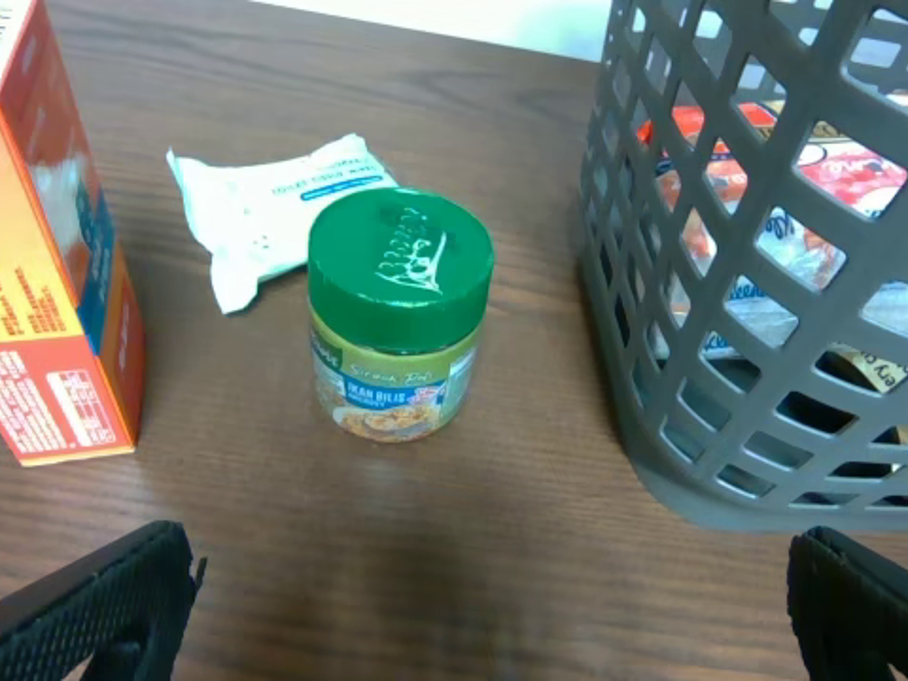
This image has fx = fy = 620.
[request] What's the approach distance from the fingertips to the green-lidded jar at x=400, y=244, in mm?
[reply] 138 millimetres.
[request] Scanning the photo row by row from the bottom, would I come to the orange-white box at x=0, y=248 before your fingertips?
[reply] No.
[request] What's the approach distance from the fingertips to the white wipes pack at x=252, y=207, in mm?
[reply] 215 millimetres.
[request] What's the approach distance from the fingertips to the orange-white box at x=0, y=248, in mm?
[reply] 83 millimetres.
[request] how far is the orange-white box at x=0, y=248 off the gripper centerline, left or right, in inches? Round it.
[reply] 5 inches to the left.
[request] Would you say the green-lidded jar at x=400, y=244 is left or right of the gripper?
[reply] Left.
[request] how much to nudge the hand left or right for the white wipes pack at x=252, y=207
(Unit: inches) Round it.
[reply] 4 inches to the left.
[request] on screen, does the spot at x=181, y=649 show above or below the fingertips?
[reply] Below.
